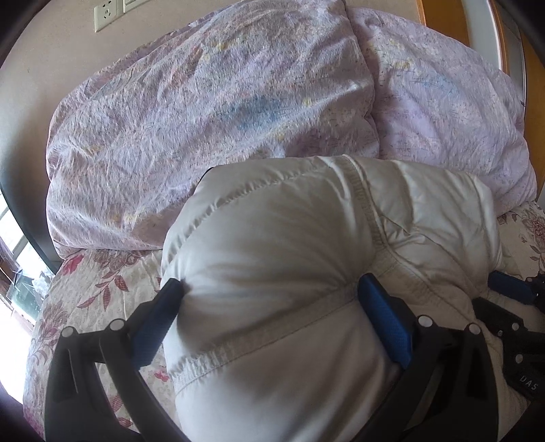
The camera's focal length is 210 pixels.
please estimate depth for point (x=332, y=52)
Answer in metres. 0.172 m
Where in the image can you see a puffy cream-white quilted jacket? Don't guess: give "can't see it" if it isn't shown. (x=290, y=258)
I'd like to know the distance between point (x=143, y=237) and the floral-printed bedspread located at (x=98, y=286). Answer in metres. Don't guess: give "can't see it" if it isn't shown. 0.114 m
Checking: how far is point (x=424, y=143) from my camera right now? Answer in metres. 0.208 m
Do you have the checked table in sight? no
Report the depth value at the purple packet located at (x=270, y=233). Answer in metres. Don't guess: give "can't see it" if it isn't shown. can't see it
